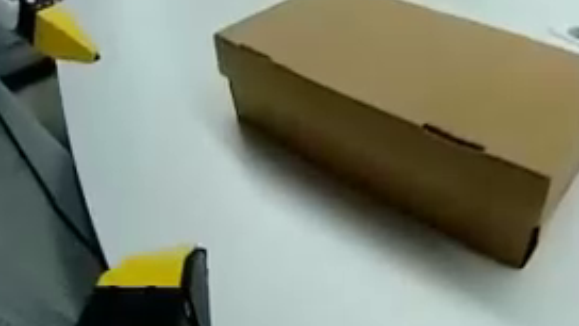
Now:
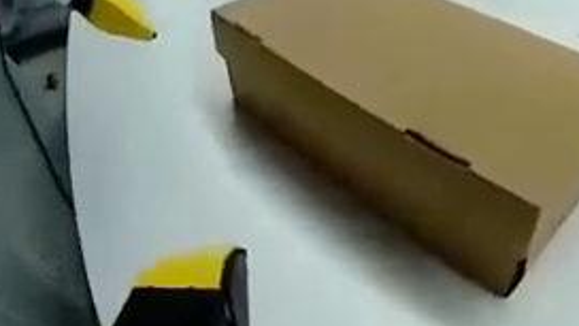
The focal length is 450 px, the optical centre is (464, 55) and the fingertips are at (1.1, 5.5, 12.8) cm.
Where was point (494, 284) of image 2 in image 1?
[509, 257]
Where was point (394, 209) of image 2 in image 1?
[409, 202]
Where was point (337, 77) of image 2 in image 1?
[349, 85]
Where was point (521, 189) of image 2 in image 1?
[532, 165]
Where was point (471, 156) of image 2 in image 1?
[484, 142]
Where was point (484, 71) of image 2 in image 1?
[480, 70]
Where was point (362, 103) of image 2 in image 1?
[379, 105]
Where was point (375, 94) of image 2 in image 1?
[388, 97]
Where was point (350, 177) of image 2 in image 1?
[365, 179]
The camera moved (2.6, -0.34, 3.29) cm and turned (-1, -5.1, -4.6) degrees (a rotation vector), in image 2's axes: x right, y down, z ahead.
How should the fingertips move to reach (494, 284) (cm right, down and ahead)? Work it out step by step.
Same point in image 1: (509, 257)
Lens distortion: noticeable, but triangulation still works here
With the camera's turn undone = (509, 257) rotated by (1, 5.1, 4.6) degrees = (533, 254)
Disparity in x = 533 - 494 = 39 px
Pixels from centre = 533 - 464 = 69 px
Depth = (focal length · move right - pixels from centre · move ahead) / disparity = (450 · 2.6 - 69 · 3.29) / 39 = (1170 - 227.01) / 39 = 942.99 / 39 = 24.2 cm
Right of the camera ≈ 1.8 cm
Down from the camera ≈ 13.6 cm
Offset = (right, down, depth) - fingertips = (1.8, 13.6, 24.2) - (1.1, 5.5, 12.8) = (0.7, 8.1, 11.4) cm
Between the fingers? no
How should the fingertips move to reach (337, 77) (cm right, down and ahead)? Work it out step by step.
Same point in image 1: (349, 85)
Lens distortion: small
With the camera's turn undone = (349, 85) rotated by (1, 5.1, 4.6) degrees = (389, 69)
Disparity in x = 389 - 337 = 52 px
Pixels from centre = 389 - 464 = -75 px
Depth = (focal length · move right - pixels from centre · move ahead) / disparity = (450 · 2.6 - (-75) · 3.29) / 52 = (1170 - (-246.75)) / 52 = 1416.75 / 52 = 27.2 cm
Right of the camera ≈ -7.9 cm
Down from the camera ≈ 1.4 cm
Offset = (right, down, depth) - fingertips = (-7.9, 1.4, 27.2) - (1.1, 5.5, 12.8) = (-9.0, -4.1, 14.4) cm
Between the fingers? no
